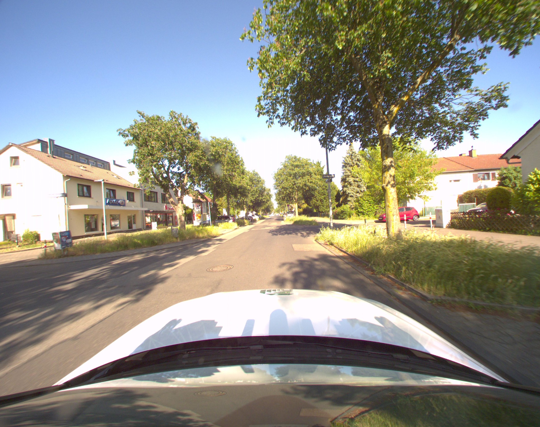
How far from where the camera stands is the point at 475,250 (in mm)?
3959

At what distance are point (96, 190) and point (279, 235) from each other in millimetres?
22296

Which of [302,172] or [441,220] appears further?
[302,172]

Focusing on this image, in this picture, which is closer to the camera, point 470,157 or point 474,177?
point 474,177

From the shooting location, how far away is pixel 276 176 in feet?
119

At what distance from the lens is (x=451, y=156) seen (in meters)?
32.1

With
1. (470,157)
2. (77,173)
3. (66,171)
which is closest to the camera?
(66,171)

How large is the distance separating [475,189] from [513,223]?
84.5 feet

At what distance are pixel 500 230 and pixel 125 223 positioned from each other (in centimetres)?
3448

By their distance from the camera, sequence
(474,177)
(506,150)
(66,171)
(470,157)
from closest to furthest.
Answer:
(506,150)
(66,171)
(474,177)
(470,157)

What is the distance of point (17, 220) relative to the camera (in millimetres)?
18721

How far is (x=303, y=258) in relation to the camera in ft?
22.7

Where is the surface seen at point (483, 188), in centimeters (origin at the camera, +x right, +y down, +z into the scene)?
(2677, -302, 2585)

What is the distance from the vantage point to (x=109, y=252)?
35.1 feet

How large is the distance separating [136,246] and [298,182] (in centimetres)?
2426

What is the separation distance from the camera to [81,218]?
20496mm

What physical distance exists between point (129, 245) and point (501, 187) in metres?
22.8

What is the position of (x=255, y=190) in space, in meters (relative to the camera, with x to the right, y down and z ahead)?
(-4.16, -5.10, 46.72)

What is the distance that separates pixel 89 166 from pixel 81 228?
10.3 meters

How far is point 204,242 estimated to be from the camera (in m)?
12.5

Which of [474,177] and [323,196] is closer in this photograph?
[474,177]

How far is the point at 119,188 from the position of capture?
26.1 metres

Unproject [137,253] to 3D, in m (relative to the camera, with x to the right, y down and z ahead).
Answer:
(-6.79, 2.02, 10.04)
